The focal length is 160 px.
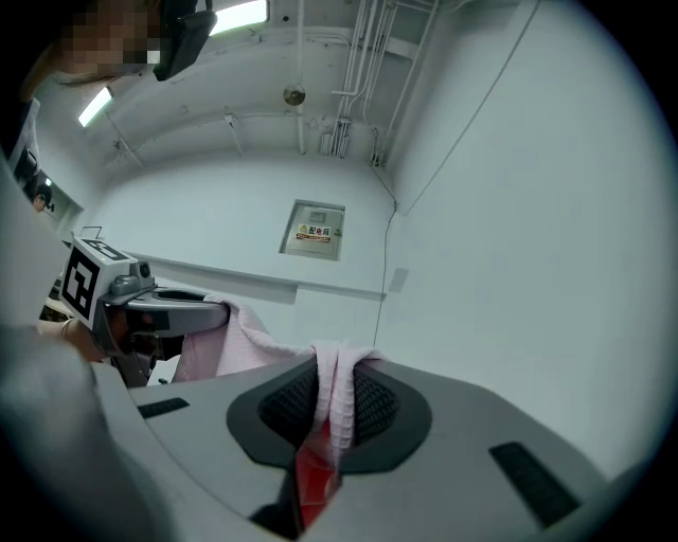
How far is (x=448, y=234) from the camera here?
70.3 cm

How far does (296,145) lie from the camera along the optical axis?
159.7cm

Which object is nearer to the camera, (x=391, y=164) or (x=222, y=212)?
(x=222, y=212)

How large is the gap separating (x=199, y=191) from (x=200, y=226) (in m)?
0.56

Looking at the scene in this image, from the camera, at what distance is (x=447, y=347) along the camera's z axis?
58.1cm

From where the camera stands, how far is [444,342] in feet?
2.00

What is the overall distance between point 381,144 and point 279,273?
5.742 ft

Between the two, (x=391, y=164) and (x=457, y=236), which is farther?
(x=391, y=164)

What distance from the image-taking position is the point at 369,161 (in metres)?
1.68

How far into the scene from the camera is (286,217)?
1.30 meters

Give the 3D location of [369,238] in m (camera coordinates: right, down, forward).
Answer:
(0.263, -0.298, 1.304)

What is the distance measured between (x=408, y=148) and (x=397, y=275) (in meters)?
1.23

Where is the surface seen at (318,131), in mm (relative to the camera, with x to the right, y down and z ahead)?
(-214, -1579, 1419)

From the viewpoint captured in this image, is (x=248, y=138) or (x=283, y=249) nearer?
(x=283, y=249)

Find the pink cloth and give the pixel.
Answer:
(337,398)

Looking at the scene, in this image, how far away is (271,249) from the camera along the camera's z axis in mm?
1201

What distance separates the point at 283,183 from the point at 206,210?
2.748ft

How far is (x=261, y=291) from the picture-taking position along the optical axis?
1.22 meters
